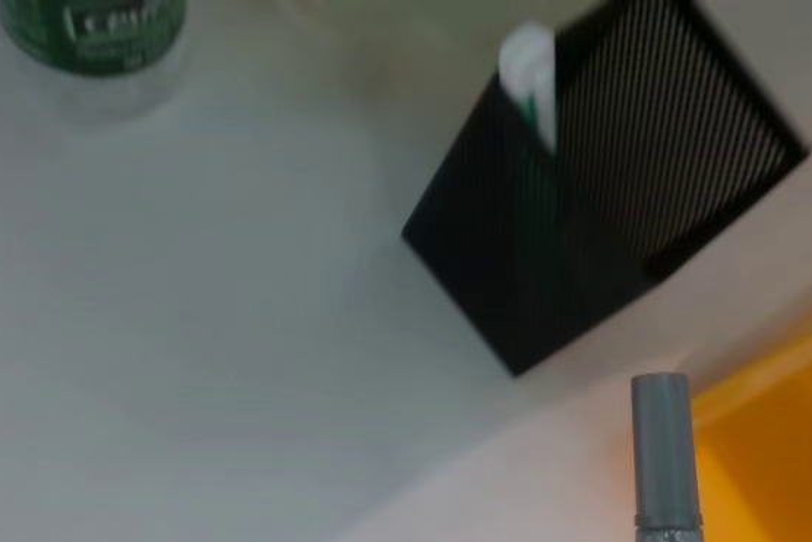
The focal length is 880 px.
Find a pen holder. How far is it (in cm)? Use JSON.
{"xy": [606, 191], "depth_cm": 33.8}
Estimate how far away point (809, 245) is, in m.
0.390
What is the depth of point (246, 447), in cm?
30.1
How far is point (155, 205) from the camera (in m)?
0.311
